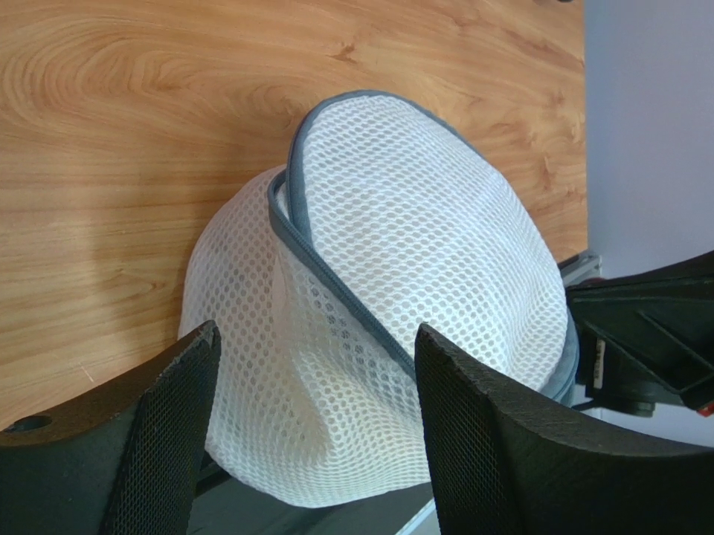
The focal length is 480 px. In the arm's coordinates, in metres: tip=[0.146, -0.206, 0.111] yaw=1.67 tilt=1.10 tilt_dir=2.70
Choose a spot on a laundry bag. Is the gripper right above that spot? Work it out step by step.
Laundry bag: at (375, 238)
Spot straight below the gripper: (259, 325)
Offset right in the picture ≈ 0.038 m
Offset up in the picture ≈ 0.031 m
Picture right, in the arm's axes = (cos(yaw), sin(yaw)) = (cos(1.67), sin(1.67)) = (-0.099, 0.995)
Picture up, in the arm's axes = (-sin(yaw), cos(yaw)) = (-0.995, -0.099)
Move = offset right * picture right + offset up * picture up = 0.038 * (-0.099, 0.995) + 0.031 * (-0.995, -0.099) = (-0.035, 0.035) m
New position = tip + move = (0.146, -0.206) + (-0.035, 0.035) = (0.111, -0.171) m
Distance to move = sqrt((-0.035)^2 + 0.035^2) = 0.049 m
Lined up (within 0.02 m)? 0.049 >= 0.02, so no
